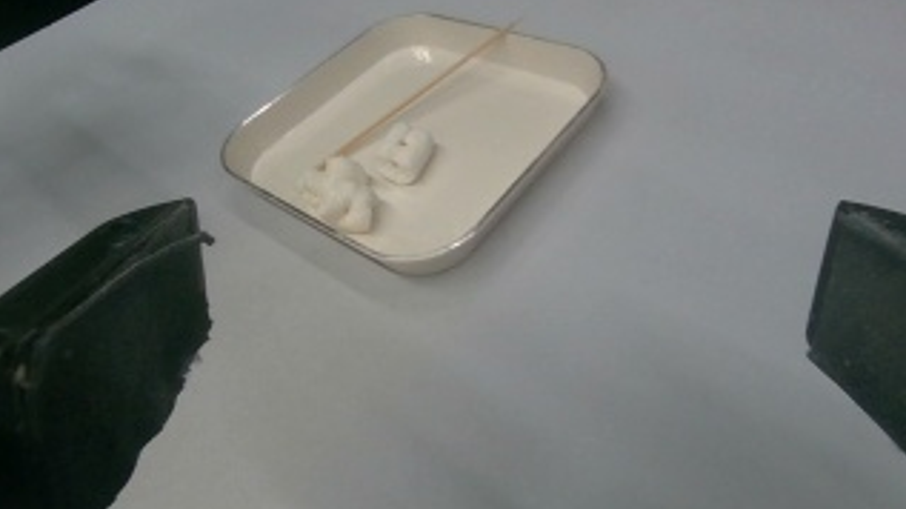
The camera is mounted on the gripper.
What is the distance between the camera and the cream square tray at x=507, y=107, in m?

That's 0.309 m.

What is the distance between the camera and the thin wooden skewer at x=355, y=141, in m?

That's 0.315 m.

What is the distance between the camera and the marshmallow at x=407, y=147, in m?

That's 0.287 m.

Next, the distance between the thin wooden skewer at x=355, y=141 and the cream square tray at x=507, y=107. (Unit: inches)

My estimate is 3.1 in.

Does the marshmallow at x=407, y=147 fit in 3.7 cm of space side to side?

Yes.

